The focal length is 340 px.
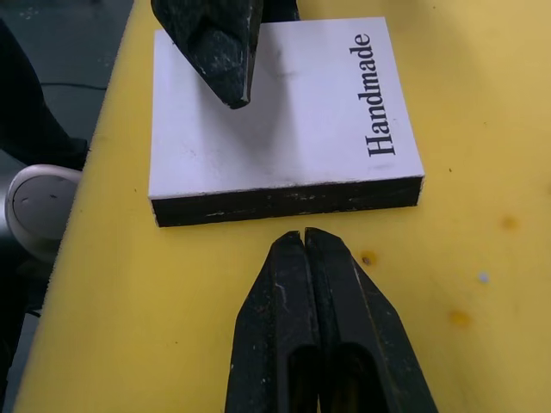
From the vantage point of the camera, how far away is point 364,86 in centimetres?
10.9

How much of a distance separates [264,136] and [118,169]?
54mm

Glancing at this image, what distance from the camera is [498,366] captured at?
9.2 cm

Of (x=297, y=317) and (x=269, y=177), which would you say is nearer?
(x=297, y=317)

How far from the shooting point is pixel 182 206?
0.102 metres

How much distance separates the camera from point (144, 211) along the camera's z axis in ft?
0.364

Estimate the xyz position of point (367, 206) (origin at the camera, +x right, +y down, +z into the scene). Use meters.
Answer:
(0.030, -0.001, 0.109)

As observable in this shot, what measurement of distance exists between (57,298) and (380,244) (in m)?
0.101

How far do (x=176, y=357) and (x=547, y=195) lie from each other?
13.0 cm

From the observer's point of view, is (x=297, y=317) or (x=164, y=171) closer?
(x=297, y=317)

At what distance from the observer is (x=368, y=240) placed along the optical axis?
0.107 meters

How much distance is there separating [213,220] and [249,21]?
0.190ft

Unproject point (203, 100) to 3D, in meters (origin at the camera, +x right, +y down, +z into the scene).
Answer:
(-0.023, -0.035, 0.107)

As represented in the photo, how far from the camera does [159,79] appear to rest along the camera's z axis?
0.110 metres

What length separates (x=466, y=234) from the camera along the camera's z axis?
0.108m

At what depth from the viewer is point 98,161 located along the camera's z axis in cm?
11.8

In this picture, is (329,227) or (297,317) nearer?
(297,317)

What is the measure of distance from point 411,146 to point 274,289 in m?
0.066

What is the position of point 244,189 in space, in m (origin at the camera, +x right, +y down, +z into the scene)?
(-0.009, -0.006, 0.099)

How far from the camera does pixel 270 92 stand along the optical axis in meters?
0.109

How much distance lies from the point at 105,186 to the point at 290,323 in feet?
0.283
